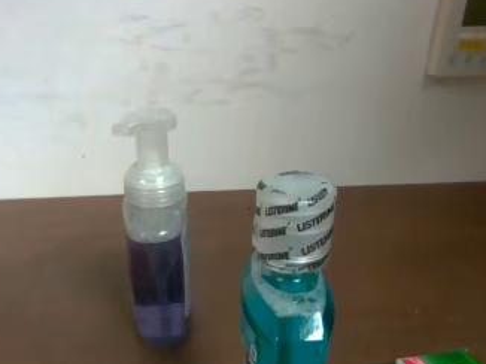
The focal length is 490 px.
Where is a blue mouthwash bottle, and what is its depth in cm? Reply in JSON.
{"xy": [285, 291], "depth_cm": 19.0}
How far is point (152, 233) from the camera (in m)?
0.32
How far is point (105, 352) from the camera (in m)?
0.36
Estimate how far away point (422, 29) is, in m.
0.56
